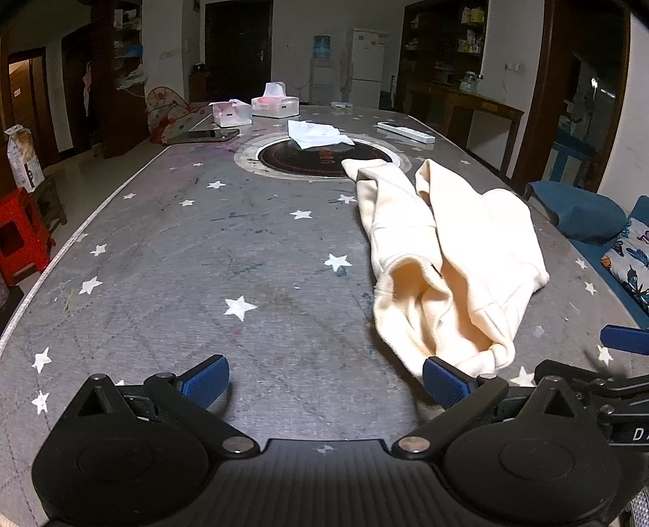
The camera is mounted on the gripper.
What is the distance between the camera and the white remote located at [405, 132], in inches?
~25.3in
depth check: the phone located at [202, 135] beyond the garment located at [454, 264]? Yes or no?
yes
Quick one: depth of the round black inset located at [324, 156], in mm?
~497mm
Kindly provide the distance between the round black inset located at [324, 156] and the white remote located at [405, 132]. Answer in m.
~0.279m
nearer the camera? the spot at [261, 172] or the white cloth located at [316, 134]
the spot at [261, 172]
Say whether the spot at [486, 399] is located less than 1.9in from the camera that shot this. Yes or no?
no
